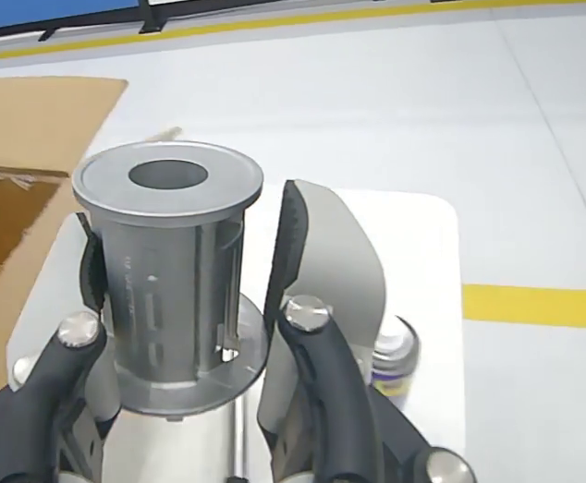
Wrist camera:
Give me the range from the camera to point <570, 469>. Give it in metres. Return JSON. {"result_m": 0.895}
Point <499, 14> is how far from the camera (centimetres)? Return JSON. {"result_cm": 202.6}
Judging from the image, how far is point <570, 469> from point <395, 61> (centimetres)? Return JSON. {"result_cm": 145.0}
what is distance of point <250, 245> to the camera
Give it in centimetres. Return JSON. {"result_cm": 47.2}
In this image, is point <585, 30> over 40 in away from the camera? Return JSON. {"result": true}
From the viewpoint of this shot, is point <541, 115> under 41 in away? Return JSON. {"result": false}
